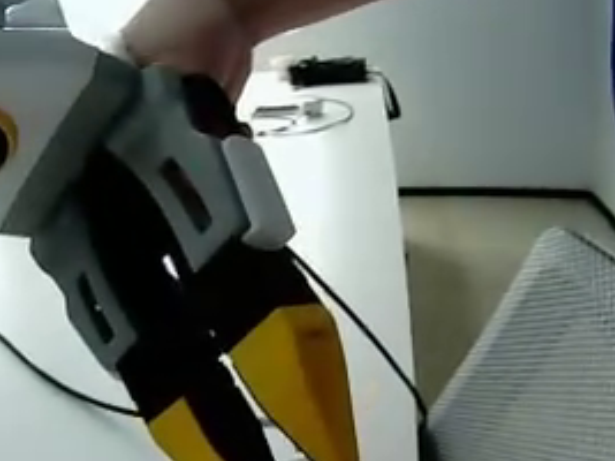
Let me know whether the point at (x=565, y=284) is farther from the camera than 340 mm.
no
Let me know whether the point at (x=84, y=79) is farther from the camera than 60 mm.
yes
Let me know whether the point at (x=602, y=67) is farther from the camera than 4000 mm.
no
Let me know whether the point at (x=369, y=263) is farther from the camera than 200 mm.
yes
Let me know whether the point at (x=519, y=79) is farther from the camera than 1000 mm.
yes
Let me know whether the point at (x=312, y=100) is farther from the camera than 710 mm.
yes
